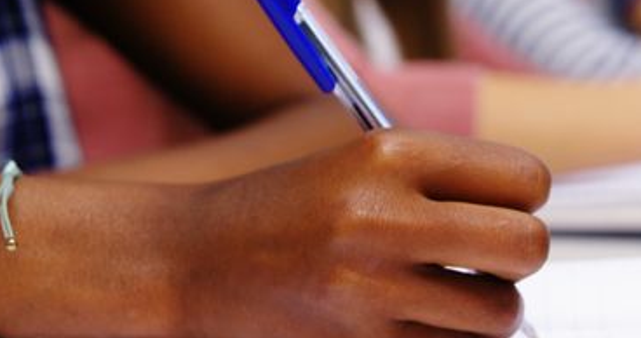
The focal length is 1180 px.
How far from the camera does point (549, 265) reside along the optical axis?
451mm

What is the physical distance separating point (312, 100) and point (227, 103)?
0.17 feet

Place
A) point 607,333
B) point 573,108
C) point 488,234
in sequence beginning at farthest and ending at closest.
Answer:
point 573,108, point 607,333, point 488,234

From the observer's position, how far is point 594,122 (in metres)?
0.86

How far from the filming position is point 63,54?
715mm

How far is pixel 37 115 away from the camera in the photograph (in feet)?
2.21

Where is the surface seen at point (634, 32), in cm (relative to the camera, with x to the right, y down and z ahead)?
(50, -22, 186)

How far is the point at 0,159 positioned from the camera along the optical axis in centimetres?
66

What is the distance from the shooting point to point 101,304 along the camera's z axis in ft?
1.20

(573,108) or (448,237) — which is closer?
(448,237)

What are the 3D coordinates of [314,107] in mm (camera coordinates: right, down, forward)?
(-3, -34, 654)

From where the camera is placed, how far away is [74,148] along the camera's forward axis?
70cm

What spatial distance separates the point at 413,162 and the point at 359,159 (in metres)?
0.02

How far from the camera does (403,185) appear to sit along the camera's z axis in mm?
327

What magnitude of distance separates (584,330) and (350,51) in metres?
0.46

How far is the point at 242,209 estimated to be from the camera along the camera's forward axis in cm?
35

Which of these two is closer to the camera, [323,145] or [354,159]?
[354,159]

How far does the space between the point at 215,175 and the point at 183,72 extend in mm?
137

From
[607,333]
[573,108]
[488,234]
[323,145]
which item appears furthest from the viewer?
[573,108]

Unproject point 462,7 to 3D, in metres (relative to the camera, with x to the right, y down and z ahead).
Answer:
(0.19, -0.22, 1.58)

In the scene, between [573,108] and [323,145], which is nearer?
[323,145]

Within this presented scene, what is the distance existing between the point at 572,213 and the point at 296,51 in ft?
1.10

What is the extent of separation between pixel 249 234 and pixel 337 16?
2.57 feet
